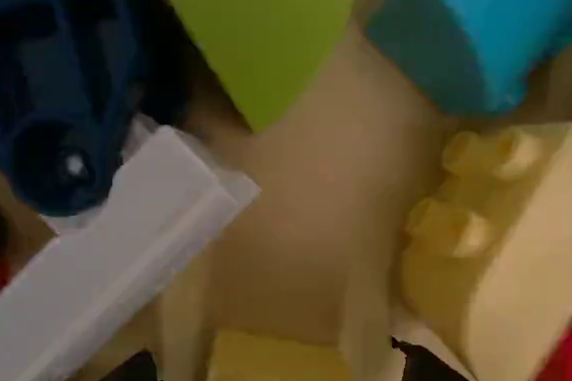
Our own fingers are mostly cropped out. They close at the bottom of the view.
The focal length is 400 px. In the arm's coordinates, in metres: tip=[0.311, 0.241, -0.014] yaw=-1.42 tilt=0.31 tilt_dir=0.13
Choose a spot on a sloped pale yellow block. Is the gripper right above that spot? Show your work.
Sloped pale yellow block: at (498, 261)
Spot straight below the gripper: (281, 369)
Gap right in the image ≈ 0.038 m
Gap up in the image ≈ 0.032 m
Image right, in the arm's axes = (cos(yaw), sin(yaw)) = (cos(-1.42), sin(-1.42)) = (0.150, -0.989)
Image up, in the arm's axes = (-sin(yaw), cos(yaw)) = (0.989, 0.150)
Move = gap right × image right + gap up × image up = 0.038 × (0.150, -0.989) + 0.032 × (0.989, 0.150) = (0.037, -0.033) m
New position = tip + move = (0.311, 0.241) + (0.037, -0.033) = (0.348, 0.208) m
Length of the move = √(0.037² + (-0.033)²) = 0.050 m
Lined up (within 0.02 m)? 0.050 ≥ 0.02, so no
